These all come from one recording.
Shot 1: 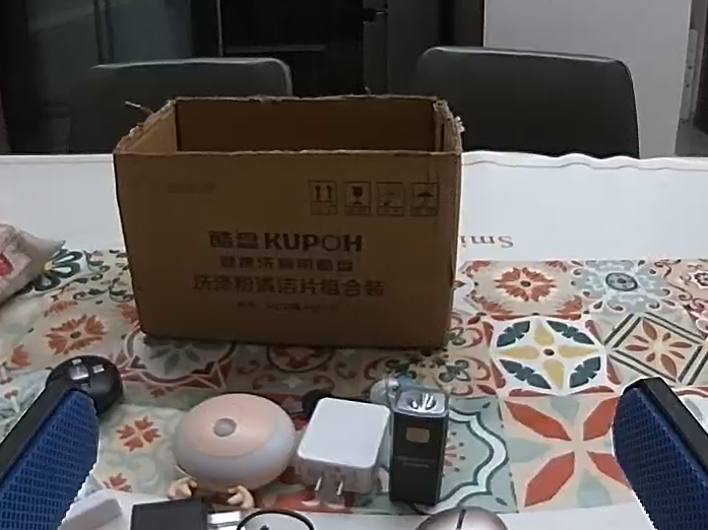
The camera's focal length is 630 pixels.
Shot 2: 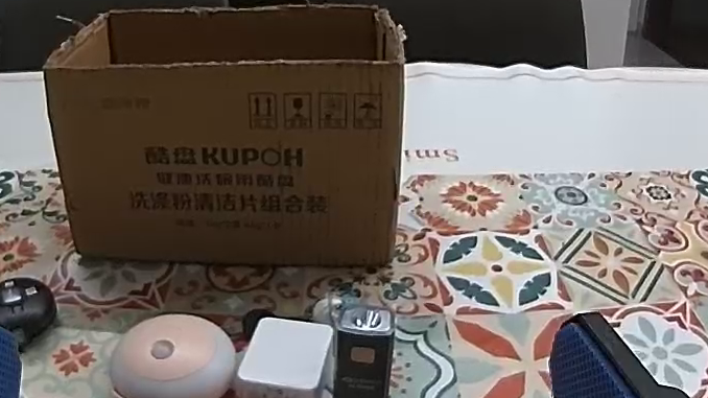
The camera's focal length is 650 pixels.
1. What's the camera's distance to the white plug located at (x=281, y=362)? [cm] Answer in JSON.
{"estimate_cm": 33.2}
